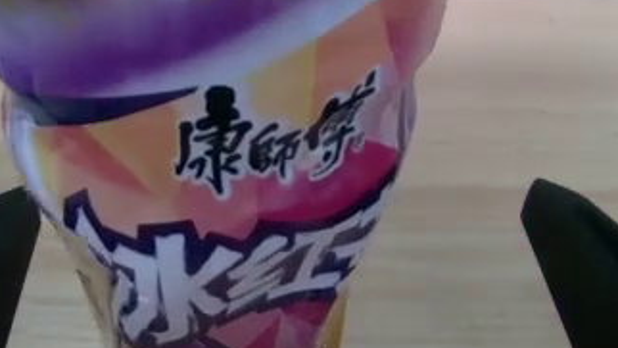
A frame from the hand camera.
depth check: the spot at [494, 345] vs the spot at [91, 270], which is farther The spot at [494, 345]
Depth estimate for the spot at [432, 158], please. About 0.319 m
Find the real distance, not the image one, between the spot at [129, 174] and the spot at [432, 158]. About 0.266 m
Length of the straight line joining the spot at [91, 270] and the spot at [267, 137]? About 0.034 m
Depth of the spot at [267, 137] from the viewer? About 0.064 m
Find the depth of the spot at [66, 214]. About 0.073 m
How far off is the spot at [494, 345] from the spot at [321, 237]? About 0.179 m
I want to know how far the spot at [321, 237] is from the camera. About 0.077 m
